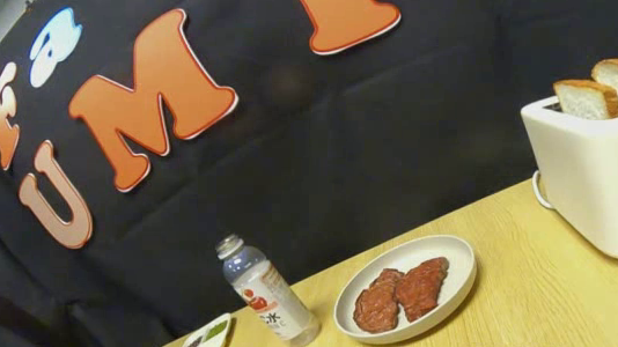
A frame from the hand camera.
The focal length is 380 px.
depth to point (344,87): 64.7 cm
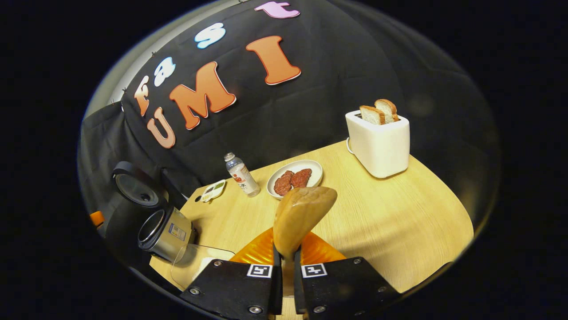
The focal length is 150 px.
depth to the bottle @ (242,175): 48.6 cm
